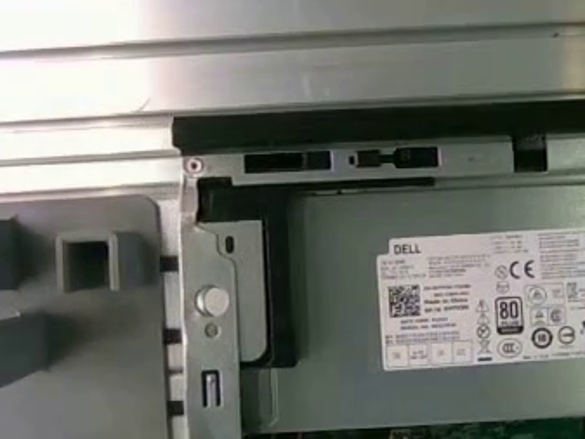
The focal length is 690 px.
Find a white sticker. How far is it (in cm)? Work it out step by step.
Pixel: (492, 297)
Opposite edges: (493, 233), (501, 363)
Apparent size = sqrt((501 - 493)^2 + (363 - 233)^2) = 130 px
Real size: about 4.2 cm
Depth = focal length * real size / apparent size = 690 * 4.2 / 130 = 22.3 cm
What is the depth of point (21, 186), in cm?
37.7
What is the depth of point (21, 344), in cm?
34.2
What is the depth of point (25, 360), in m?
0.344
